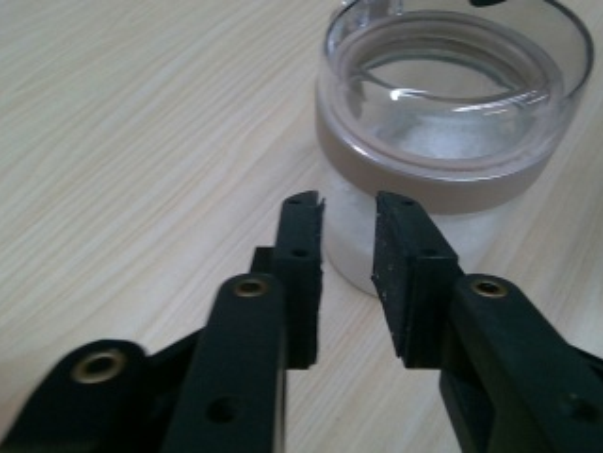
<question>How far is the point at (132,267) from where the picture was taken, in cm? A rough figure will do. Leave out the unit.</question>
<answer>21</answer>
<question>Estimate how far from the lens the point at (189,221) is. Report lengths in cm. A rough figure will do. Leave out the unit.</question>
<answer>22</answer>
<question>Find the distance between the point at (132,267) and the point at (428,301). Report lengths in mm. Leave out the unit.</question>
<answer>170</answer>
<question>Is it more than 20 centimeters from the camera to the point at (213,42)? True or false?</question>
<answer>true</answer>
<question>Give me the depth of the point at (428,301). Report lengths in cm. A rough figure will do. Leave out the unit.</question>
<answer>8</answer>
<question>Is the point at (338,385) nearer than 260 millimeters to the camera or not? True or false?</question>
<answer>true</answer>
